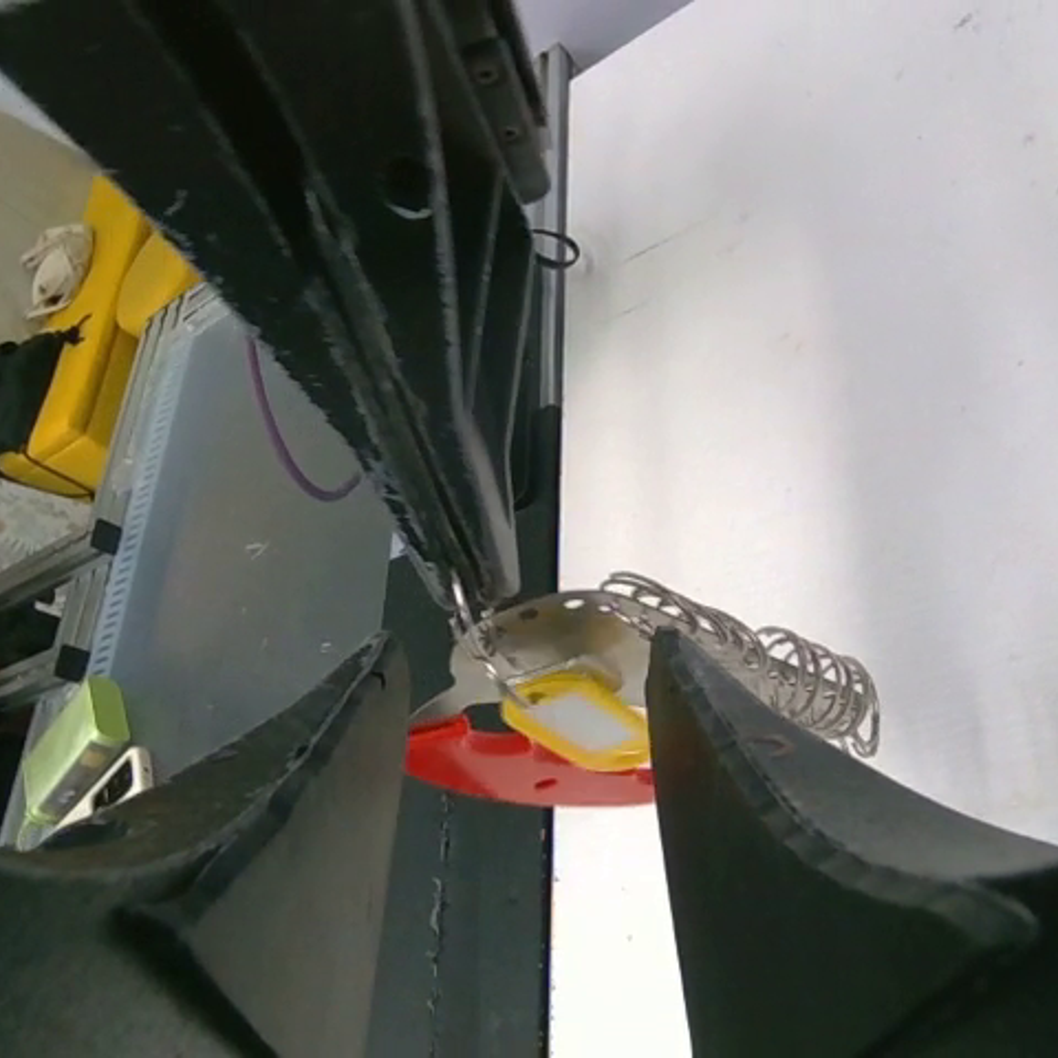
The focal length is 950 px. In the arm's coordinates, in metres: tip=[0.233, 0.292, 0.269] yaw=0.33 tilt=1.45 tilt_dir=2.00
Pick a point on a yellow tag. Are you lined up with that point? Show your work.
Yellow tag: at (563, 706)
Spot straight below the gripper: (992, 890)
Gap right in the image ≈ -0.026 m
Gap up in the image ≈ 0.010 m
Image right, in the arm's axes = (cos(yaw), sin(yaw)) = (cos(0.33), sin(0.33)) = (0.946, 0.324)
Image up, in the arm's axes = (-sin(yaw), cos(yaw)) = (-0.324, 0.946)
Move = gap right * image right + gap up * image up = -0.026 * (0.946, 0.324) + 0.010 * (-0.324, 0.946) = (-0.028, 0.001) m
Goal = tip + move = (0.233, 0.292) + (-0.028, 0.001) = (0.205, 0.293) m
Length of the move = sqrt((-0.028)^2 + 0.001^2) = 0.028 m
Lined up (within 0.02 m)? 0.028 >= 0.02, so no
